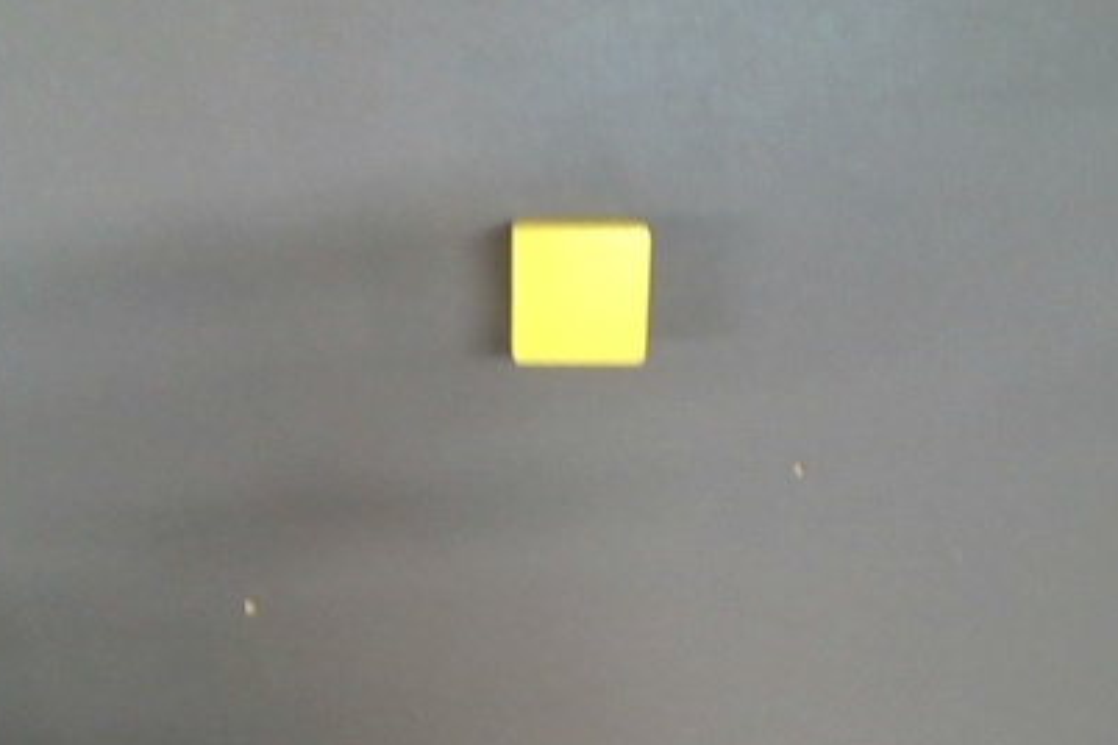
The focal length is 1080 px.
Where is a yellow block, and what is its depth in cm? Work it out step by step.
Position in the image: (579, 268)
Edge pixels: (581, 220), (581, 365)
Size in pixels = 365 - 220 = 145 px
Physical size: about 5.1 cm
Distance = focal length * physical size / size in pixels = 1080 * 5.1 / 145 = 38.0 cm
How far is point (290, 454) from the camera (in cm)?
45.8
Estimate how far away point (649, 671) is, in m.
0.485
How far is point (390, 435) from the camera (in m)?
0.454
